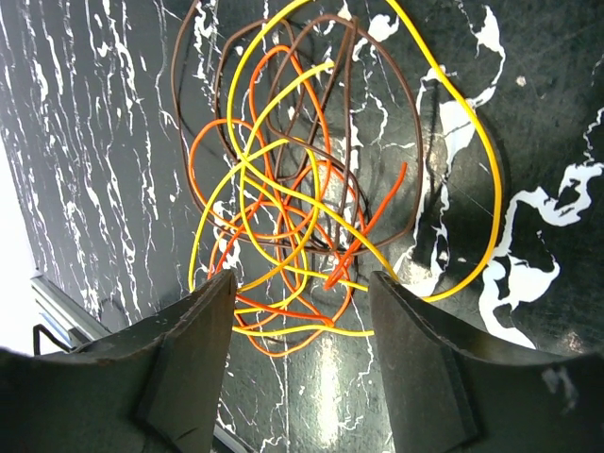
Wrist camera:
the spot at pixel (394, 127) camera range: 0.149 m
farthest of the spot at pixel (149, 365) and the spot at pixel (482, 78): the spot at pixel (482, 78)
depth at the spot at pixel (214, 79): 0.211 m
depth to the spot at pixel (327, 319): 0.197 m
